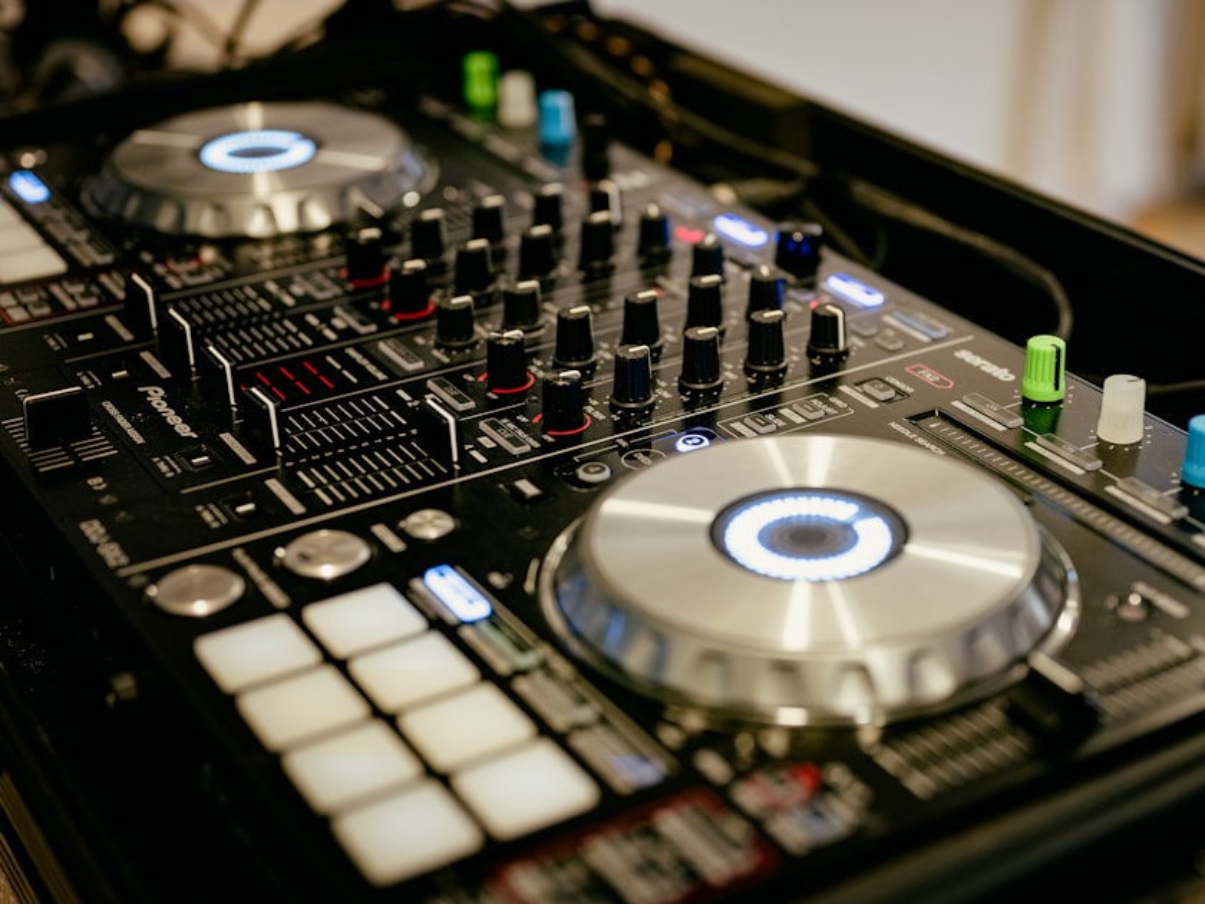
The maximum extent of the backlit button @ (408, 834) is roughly 3.4 cm.
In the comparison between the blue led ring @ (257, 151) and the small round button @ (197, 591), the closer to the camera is the small round button.
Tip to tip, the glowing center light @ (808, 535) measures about 5.1 cm.
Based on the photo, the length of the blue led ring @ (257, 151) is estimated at 4.7 cm.
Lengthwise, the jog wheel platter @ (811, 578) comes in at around 14.1 cm.
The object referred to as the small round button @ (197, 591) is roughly 2.7 cm long.
